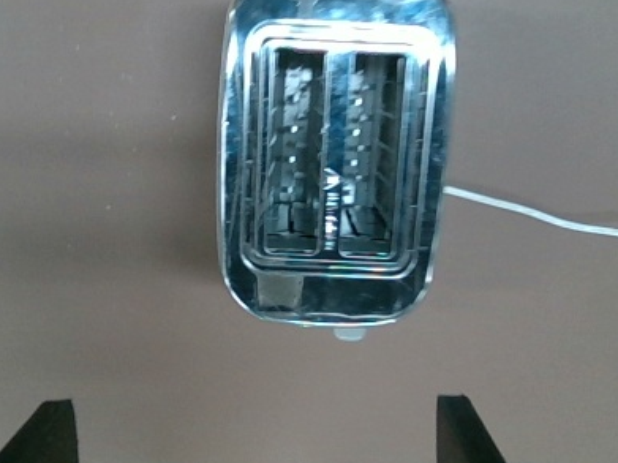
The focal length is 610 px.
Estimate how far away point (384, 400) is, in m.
0.63
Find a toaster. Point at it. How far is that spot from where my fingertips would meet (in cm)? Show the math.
Where the fingertips would meet: at (257, 408), depth: about 16.4 cm
Toaster: at (335, 184), depth: about 42.5 cm
Forward = object depth - fingertip depth = 42.5 - 16.4 = 26.1 cm
Right of the fingertips: about 3.7 cm
Down from the fingertips: about -6.1 cm
Straight-line distance = sqrt(forward^2 + right^2 + down^2) = sqrt(26.1^2 + 3.7^2 + (-6.1)^2) = 27.1 cm
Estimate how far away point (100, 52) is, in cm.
56.5
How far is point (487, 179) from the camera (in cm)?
59.1
